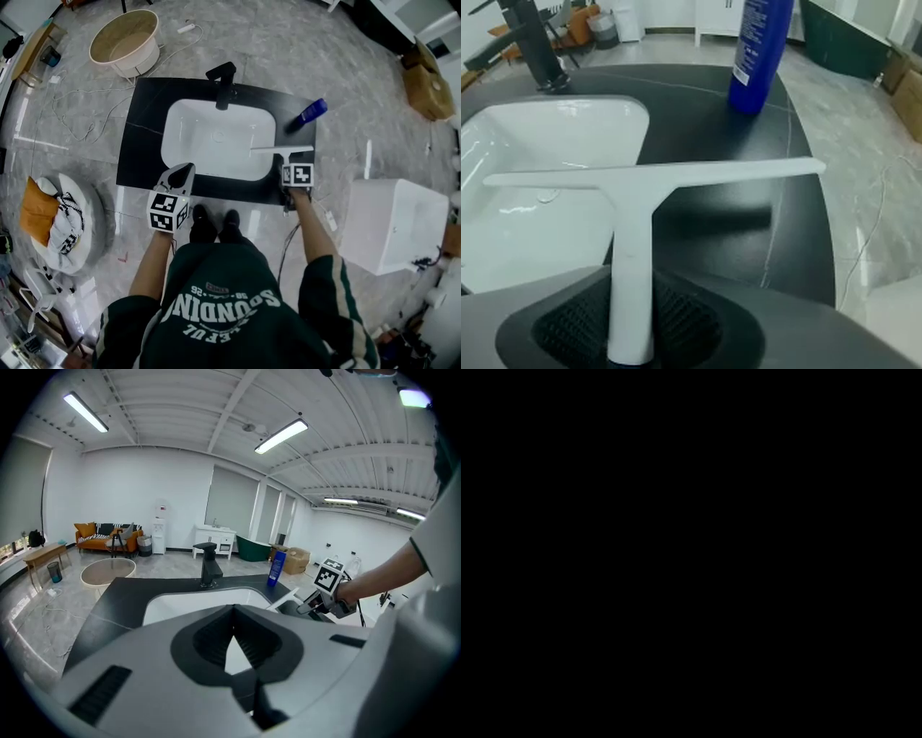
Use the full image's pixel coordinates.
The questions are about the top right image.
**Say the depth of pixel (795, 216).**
Depth: 176 mm.

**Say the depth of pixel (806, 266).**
Depth: 155 mm.

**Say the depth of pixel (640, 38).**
Depth: 2077 mm.

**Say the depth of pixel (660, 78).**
Depth: 273 mm.

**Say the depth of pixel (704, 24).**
Depth: 1742 mm.

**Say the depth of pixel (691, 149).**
Depth: 204 mm.

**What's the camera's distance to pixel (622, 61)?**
Roughly 1769 mm.

